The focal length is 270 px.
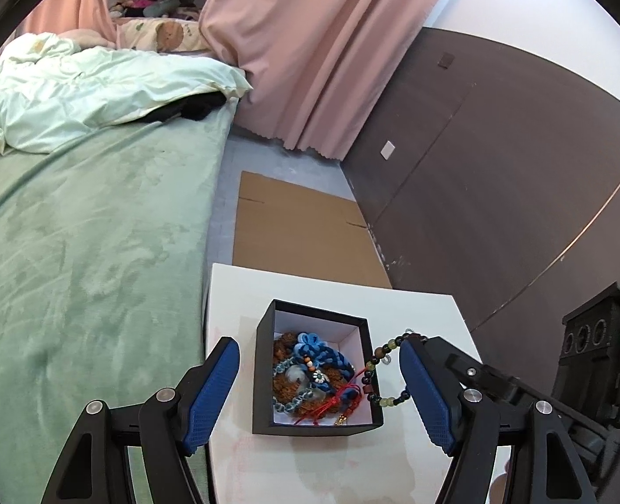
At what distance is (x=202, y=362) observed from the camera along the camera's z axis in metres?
0.235

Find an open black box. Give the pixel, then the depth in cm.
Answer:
(267, 385), 18.8 cm

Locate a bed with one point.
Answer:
(75,249)

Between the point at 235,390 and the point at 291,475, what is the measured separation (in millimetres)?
96

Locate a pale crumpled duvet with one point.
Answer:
[75, 87]

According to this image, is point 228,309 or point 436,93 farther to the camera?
point 436,93

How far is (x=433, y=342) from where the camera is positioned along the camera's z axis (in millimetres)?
161

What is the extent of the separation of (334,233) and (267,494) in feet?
3.728

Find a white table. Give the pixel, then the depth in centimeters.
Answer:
(316, 468), 19.1 centimeters

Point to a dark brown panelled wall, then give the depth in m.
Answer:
(513, 183), 0.673 m

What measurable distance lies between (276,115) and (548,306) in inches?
62.59

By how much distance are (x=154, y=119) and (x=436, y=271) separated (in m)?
1.008

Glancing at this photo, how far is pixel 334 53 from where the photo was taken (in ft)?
3.804

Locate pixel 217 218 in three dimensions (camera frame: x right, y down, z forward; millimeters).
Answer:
(-363, -134, 1010)

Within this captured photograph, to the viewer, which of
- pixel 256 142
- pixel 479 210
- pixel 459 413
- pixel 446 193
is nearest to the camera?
pixel 459 413

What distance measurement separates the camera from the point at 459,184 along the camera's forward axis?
2.920 ft

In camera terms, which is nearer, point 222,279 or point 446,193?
point 222,279

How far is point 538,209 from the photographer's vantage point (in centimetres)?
58.0

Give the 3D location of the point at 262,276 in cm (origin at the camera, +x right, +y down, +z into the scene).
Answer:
(-5.9, 3.0, 33.0)

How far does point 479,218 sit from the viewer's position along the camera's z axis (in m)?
0.793

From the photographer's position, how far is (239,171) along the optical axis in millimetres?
1303

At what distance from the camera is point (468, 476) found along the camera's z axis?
38 mm
